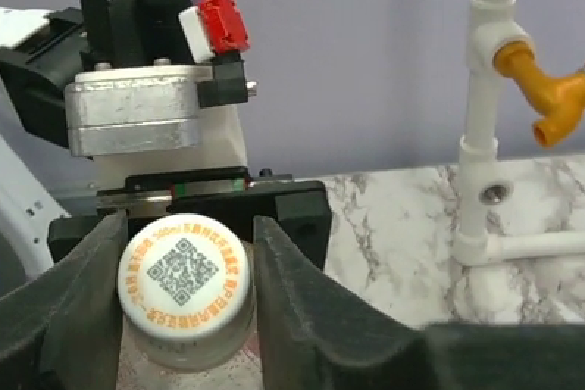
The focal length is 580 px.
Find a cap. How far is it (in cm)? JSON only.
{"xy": [185, 271], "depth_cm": 11.8}
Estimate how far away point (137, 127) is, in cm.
17.9
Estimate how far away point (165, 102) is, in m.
0.178
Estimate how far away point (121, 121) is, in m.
0.178
